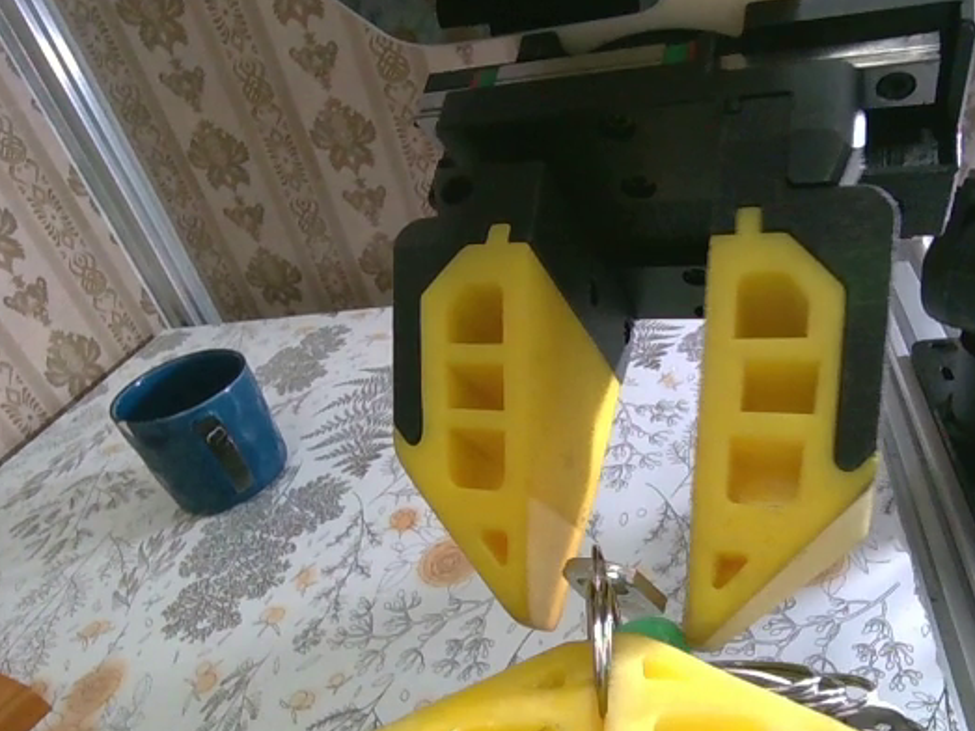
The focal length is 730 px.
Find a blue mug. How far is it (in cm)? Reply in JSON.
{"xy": [194, 416], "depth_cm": 45.5}
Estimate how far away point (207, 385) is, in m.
0.525
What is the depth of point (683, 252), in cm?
15.1
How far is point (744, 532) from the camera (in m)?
0.105
